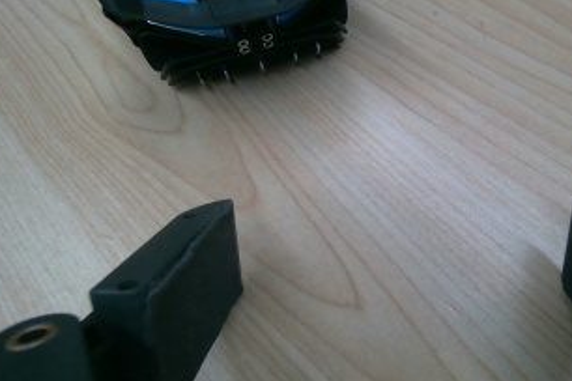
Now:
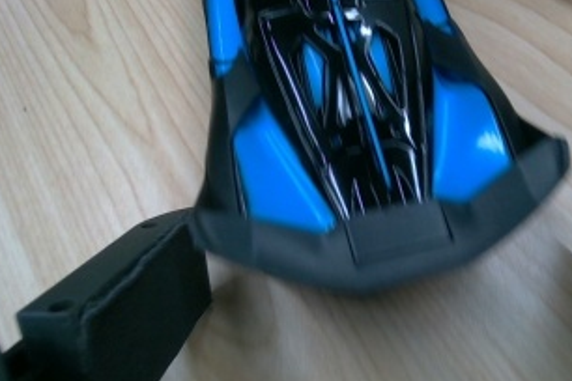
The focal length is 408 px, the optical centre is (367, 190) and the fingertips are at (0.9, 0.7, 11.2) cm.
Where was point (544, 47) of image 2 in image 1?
out of view
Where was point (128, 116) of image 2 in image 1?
[64, 10]
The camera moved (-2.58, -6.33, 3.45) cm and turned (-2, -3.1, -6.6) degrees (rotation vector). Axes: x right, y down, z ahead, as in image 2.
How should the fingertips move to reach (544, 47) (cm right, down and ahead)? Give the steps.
In image 1: out of view, so can't triangulate
Depth by eye ~ 13.2 cm
Right of the camera = (x - centre x) * depth / focal length = (544 - 367) * 13.2 / 408 = 5.7 cm
Down from the camera = (y - centre y) * depth / focal length = (47 - 190) * 13.2 / 408 = -4.6 cm
Offset = (right, down, depth) - fingertips = (5.7, -4.6, 13.2) - (0.9, 0.7, 11.2) = (4.8, -5.3, 2.0) cm
Between the fingers? no
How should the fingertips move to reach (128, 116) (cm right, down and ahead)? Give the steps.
In image 1: (64, 10)
Lens distortion: small
With the camera's turn undone = (64, 10) rotated by (2, 3.1, 6.6) degrees = (115, -32)
Shift in y = -32 - 116 = -148 px
Pixels from centre = -32 - 190 = -222 px
Depth = (focal length * move down - pixels from centre * move ahead) / shift = (408 * (-6.33) - (-222) * 3.45) / (-148) = (-2582.64 - (-765.9)) / (-148) = -1816.74 / (-148) = 12.3 cm
Right of the camera = (x - centre x) * depth / focal length = (128 - 367) * 12.3 / 408 = -7.2 cm
Down from the camera = (y - centre y) * depth / focal length = (116 - 190) * 12.3 / 408 = -2.2 cm
Offset = (right, down, depth) - fingertips = (-7.2, -2.2, 12.3) - (0.9, 0.7, 11.2) = (-8.1, -2.9, 1.1) cm
Between the fingers? no
